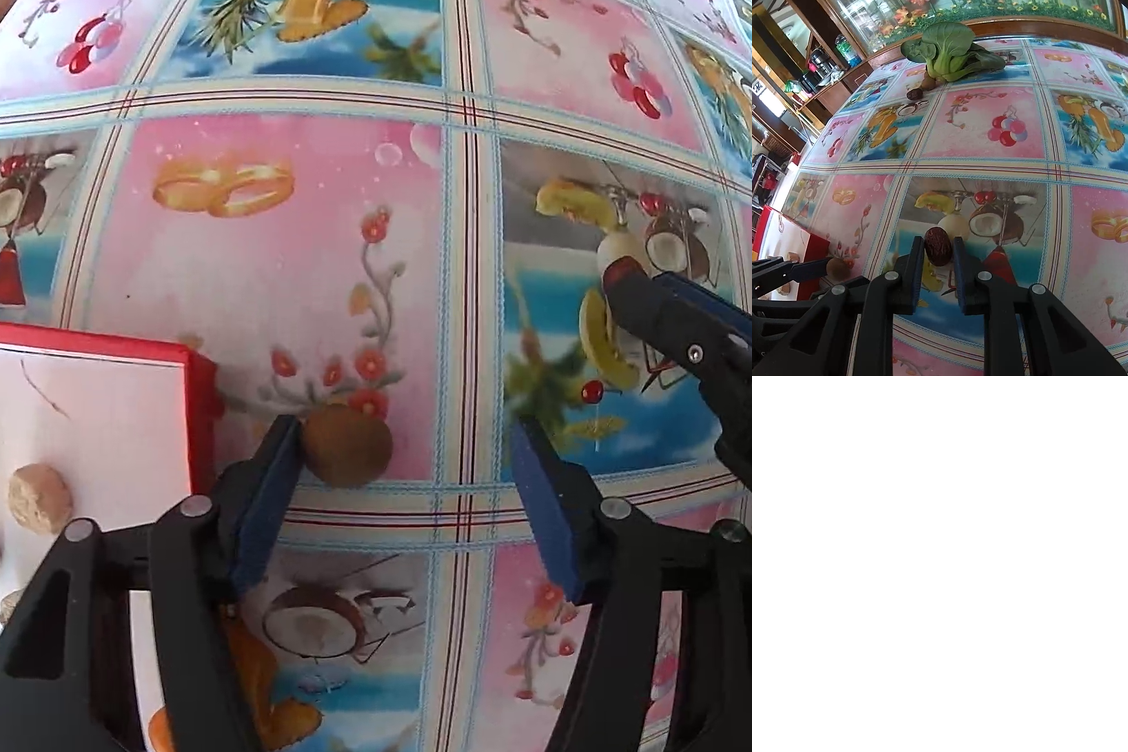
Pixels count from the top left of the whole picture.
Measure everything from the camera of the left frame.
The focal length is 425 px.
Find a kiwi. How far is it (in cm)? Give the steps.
Position in the image: (347, 446)
Edges: (304, 449), (393, 438)
Size in pixels = √((393 − 304)² + (449 − 438)²) = 90 px
Real size ≈ 2.4 cm
Distance = focal length × real size / size in pixels = 425 × 2.4 / 90 = 11.3 cm
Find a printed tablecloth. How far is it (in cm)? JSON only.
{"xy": [284, 251], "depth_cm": 12.7}
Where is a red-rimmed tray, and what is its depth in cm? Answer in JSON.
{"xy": [198, 409], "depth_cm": 9.8}
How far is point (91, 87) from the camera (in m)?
0.128
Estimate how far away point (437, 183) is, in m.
0.138
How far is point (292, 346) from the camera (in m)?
0.122
